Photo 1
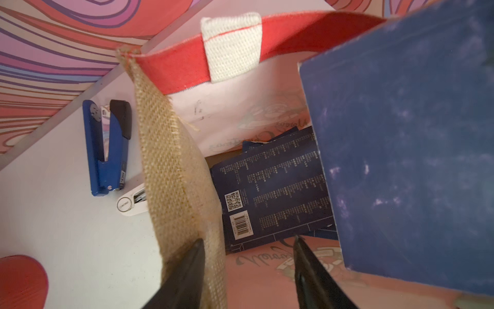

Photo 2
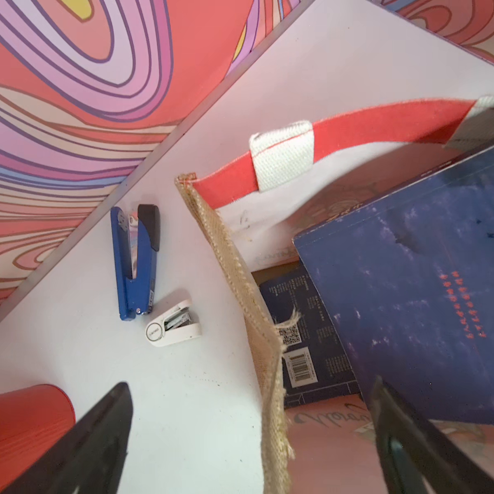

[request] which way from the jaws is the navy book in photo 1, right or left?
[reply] right
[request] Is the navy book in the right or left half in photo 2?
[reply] right
